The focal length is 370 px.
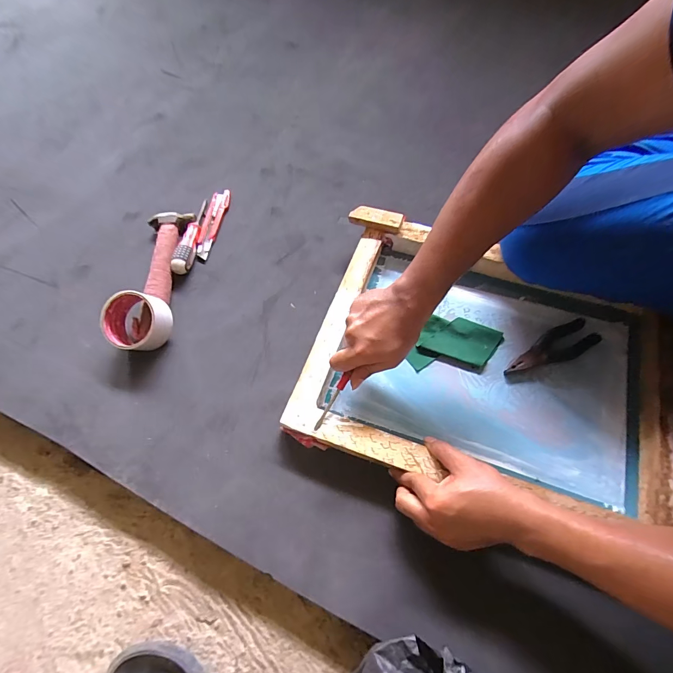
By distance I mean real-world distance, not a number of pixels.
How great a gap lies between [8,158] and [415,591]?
0.960 m

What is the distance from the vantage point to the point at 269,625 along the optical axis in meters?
0.425

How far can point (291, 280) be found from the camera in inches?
23.53

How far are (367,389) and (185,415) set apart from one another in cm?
25.5

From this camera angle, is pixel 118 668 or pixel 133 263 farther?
pixel 133 263

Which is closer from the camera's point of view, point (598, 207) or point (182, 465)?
point (598, 207)

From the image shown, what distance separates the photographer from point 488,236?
403 mm

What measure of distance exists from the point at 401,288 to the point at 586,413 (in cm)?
30.6

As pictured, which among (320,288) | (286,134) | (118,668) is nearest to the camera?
(118,668)

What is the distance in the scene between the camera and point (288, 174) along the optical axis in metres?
0.702

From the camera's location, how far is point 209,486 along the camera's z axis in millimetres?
465

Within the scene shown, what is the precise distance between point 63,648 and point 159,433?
0.257 meters

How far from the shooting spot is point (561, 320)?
0.533m

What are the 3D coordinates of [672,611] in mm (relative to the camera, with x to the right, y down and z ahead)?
(267, 219, 281)

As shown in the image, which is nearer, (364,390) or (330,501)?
(330,501)

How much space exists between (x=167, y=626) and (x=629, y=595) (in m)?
0.483

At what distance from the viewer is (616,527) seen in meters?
0.326

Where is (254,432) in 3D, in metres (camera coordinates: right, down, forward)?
(-0.112, 0.132, 0.498)

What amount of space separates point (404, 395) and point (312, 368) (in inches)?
5.35

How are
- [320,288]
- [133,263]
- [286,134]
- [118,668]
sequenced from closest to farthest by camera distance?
[118,668] → [320,288] → [133,263] → [286,134]

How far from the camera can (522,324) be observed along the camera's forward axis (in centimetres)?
54.1

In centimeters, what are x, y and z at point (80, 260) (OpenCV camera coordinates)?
(-42.7, -12.6, 61.9)

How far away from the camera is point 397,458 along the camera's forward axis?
1.442 ft
